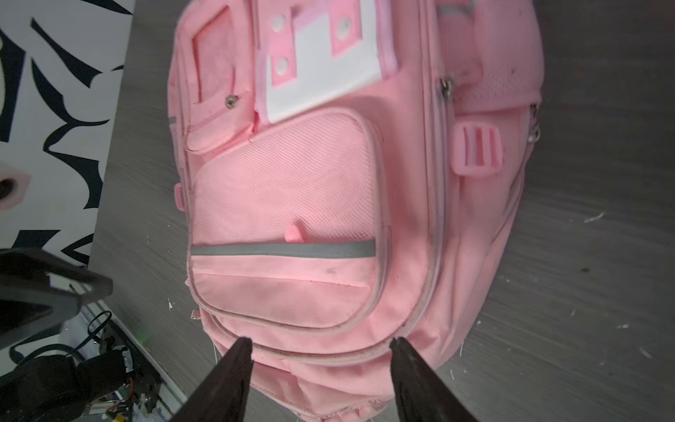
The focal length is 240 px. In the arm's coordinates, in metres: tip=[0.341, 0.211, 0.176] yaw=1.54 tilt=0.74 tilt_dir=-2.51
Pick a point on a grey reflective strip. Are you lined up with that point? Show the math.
Grey reflective strip: at (354, 249)
Where the gripper would land if it went straight down: (370, 306)
Gap right in the image ≈ -0.006 m
Gap up in the image ≈ 0.033 m
Image right, in the arm's axes = (cos(yaw), sin(yaw)) = (cos(1.54), sin(1.54)) = (0.031, 1.000)
Image up, in the arm's axes = (-sin(yaw), cos(yaw)) = (-1.000, 0.031)
Move = gap right · image right + gap up · image up = -0.006 · (0.031, 1.000) + 0.033 · (-1.000, 0.031) = (-0.033, -0.005) m
Goal = tip + move = (0.341, 0.211) + (-0.033, -0.005) = (0.308, 0.206) m
Distance to move = √((-0.033)² + (-0.005)²) = 0.033 m
Lined up (within 0.02 m)? 0.033 ≥ 0.02, so no
